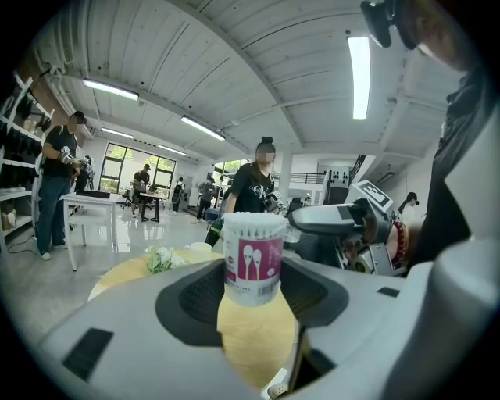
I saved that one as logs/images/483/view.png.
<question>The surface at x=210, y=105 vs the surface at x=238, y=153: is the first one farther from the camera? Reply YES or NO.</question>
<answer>NO</answer>
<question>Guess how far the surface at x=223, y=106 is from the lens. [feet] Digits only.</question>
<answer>6.7</answer>
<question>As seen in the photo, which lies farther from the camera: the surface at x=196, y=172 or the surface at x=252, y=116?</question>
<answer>surface at x=196, y=172</answer>
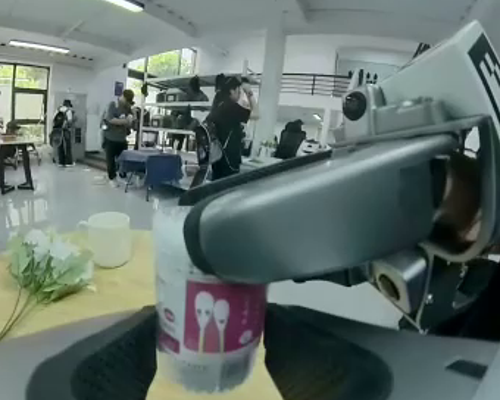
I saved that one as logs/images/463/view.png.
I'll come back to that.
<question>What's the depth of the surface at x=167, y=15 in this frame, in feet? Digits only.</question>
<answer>8.6</answer>
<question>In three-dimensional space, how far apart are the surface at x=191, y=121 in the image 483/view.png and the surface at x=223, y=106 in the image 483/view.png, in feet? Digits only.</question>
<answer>2.4</answer>
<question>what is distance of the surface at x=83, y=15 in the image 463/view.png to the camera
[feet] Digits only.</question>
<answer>7.5</answer>
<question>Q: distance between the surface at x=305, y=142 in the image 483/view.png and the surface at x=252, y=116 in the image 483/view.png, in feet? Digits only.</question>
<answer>5.3</answer>
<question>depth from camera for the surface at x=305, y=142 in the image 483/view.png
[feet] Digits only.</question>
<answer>9.4</answer>
